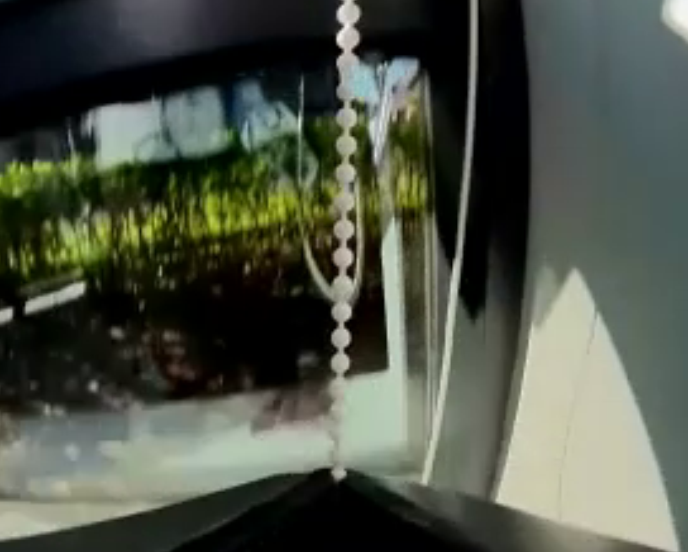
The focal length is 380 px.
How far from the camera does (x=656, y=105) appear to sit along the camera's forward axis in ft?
0.428

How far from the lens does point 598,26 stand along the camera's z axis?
0.150m

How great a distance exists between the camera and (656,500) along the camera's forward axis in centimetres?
14.6

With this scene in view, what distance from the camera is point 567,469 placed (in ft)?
0.751

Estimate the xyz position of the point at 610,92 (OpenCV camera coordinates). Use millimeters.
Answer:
(131, -90, 155)

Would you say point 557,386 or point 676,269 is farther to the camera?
point 557,386

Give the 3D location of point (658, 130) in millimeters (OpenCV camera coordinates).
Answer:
(137, -63, 132)

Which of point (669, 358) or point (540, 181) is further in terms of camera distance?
point (540, 181)

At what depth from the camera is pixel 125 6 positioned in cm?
20.7

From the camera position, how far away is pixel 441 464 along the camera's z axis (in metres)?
0.476

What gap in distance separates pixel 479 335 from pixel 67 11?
39.5 cm

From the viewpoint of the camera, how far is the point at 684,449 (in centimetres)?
13.2

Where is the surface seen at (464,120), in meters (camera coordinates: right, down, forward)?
(0.087, -0.113, 0.258)

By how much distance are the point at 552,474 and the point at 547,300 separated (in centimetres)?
13.5

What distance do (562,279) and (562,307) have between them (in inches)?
0.73

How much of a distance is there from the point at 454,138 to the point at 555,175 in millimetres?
92

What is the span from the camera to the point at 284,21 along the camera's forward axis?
227mm

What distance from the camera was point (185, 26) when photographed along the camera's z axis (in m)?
0.219

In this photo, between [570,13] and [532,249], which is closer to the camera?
[570,13]

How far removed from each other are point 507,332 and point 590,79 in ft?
0.620

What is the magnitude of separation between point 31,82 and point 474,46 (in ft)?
1.031
